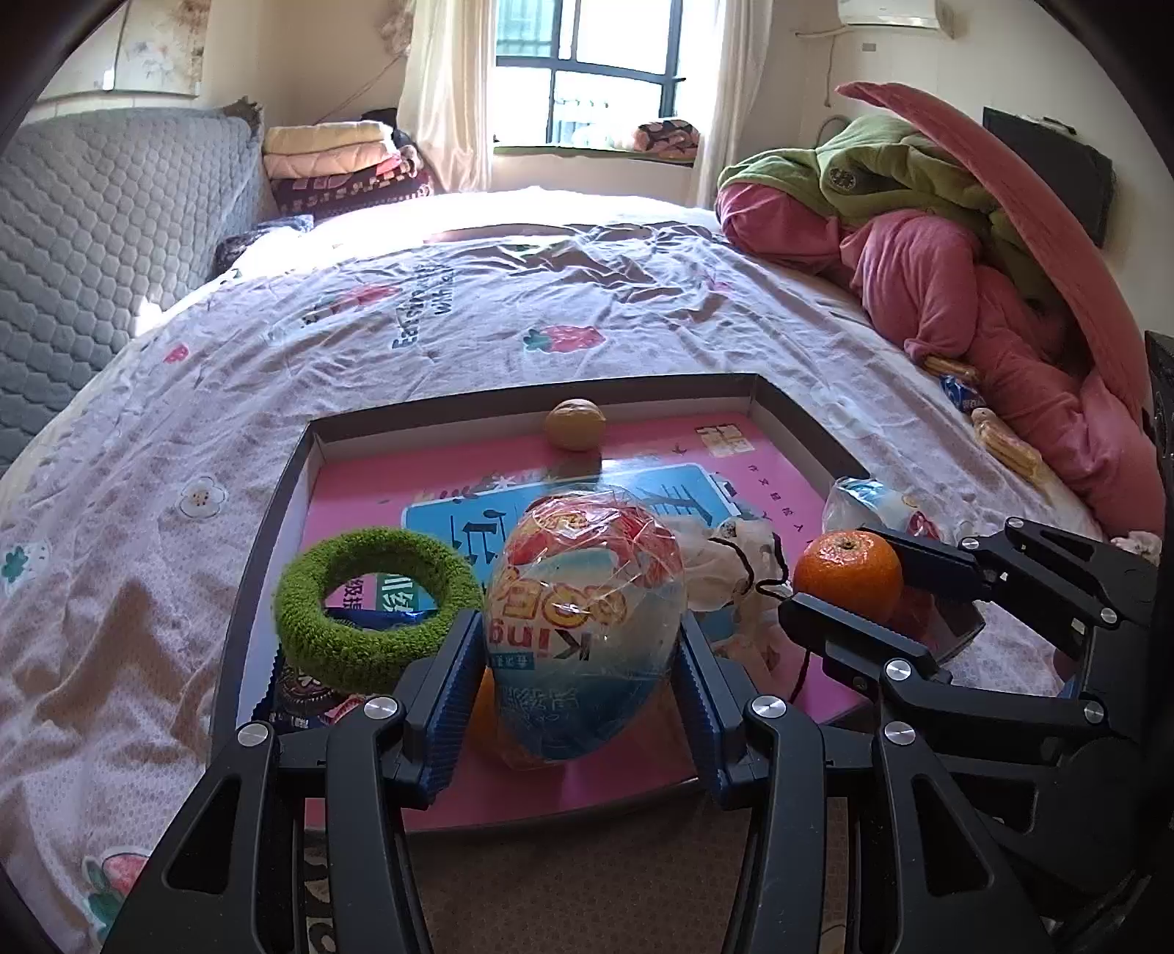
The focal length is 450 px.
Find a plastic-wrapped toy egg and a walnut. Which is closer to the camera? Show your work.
Plastic-wrapped toy egg: at (587, 624), depth ≈ 9.5 cm
Walnut: at (575, 424), depth ≈ 25.5 cm
Compare the depths: 9.5 < 25.5
Closer to the camera: plastic-wrapped toy egg
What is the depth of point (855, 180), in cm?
56.1
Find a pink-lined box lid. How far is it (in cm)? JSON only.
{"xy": [800, 429], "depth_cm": 26.4}
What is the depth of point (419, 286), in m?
0.468
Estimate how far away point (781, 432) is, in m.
0.279
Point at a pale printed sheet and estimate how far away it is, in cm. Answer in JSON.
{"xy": [514, 308], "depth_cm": 43.2}
